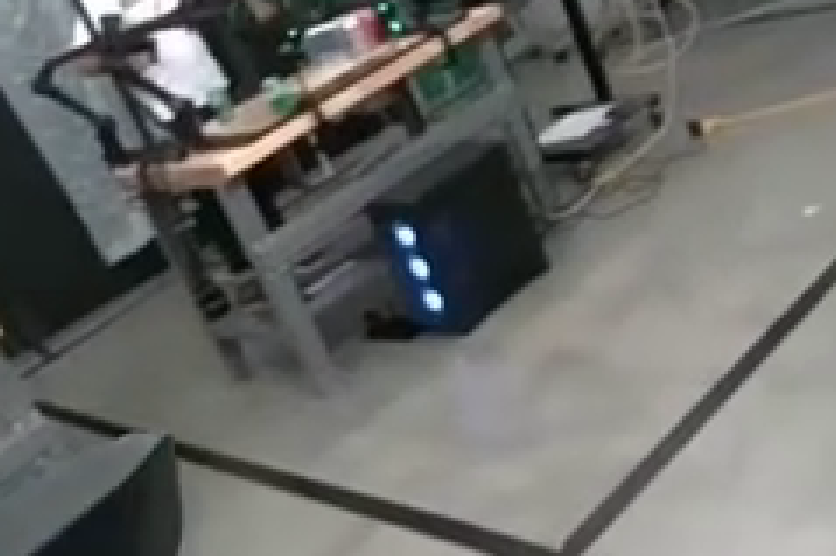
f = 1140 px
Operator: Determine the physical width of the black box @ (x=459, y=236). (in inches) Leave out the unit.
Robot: 19.1
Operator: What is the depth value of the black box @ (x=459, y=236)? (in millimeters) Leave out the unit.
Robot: 3578
